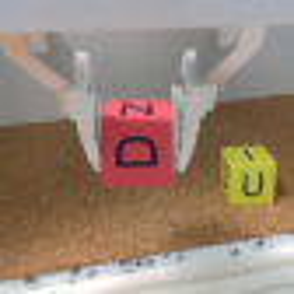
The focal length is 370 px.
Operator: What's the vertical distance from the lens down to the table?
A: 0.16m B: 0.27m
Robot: A
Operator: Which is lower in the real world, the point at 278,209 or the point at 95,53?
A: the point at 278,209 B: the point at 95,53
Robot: A
